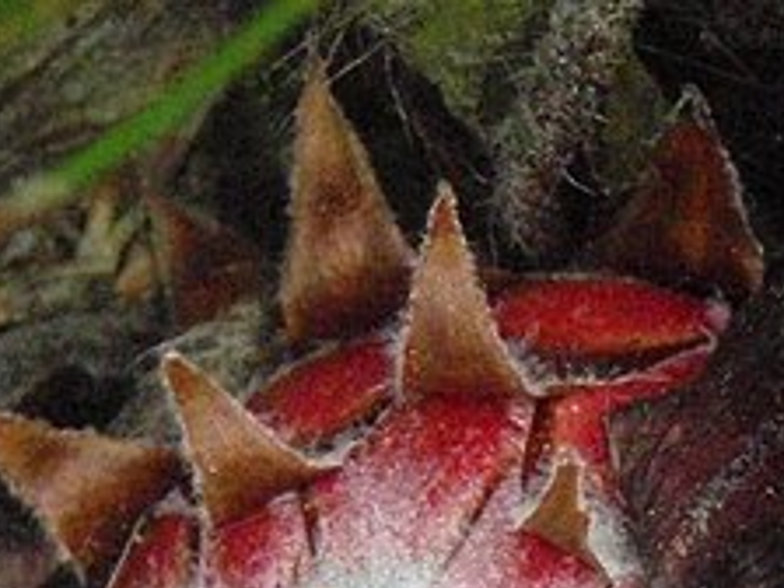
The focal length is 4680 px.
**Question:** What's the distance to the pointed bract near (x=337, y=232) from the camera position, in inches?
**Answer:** The depth is 10.0 inches.

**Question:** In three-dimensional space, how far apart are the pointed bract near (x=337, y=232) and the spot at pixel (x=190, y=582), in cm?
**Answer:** That's roughly 2.4 centimetres.

